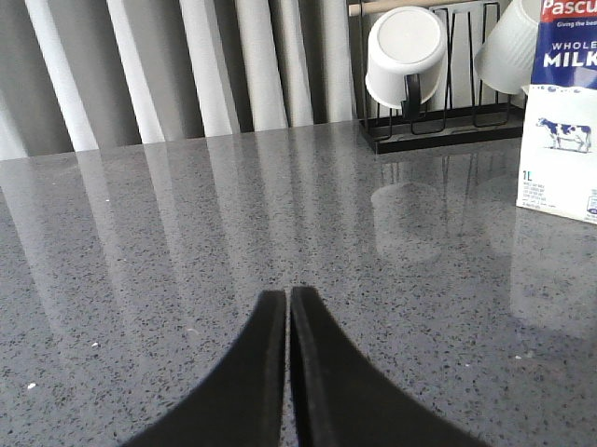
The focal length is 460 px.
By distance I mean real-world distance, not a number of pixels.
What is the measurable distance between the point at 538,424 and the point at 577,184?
8.67 inches

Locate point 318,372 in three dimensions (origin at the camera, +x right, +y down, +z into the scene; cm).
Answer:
(0.3, 2.8, 7.5)

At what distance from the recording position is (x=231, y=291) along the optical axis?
1.103 feet

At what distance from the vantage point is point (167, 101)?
2.475ft

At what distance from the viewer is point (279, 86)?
75.4 centimetres

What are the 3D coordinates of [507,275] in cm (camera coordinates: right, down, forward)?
(14.4, 5.0, 31.8)

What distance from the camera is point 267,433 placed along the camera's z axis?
0.06 m

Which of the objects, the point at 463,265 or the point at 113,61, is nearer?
the point at 463,265

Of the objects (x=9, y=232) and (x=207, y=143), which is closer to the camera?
(x=9, y=232)

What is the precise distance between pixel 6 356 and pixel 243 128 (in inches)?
21.58

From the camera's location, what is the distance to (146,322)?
1.030 ft

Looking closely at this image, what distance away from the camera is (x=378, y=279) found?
329 millimetres

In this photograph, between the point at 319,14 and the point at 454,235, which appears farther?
the point at 319,14

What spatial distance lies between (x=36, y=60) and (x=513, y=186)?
734mm

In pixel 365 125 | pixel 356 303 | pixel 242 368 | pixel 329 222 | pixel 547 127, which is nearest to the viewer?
pixel 242 368

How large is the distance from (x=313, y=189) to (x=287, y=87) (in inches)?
12.28

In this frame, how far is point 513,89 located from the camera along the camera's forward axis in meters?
0.58

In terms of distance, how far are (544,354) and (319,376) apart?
222 mm

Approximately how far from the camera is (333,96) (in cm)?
76.6

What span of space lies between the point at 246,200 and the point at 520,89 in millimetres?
370

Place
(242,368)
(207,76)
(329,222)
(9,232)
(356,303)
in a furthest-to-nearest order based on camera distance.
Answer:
(207,76), (9,232), (329,222), (356,303), (242,368)

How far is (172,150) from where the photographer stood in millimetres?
713

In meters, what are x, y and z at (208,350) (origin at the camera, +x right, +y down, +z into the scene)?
(-0.055, 0.090, 0.280)
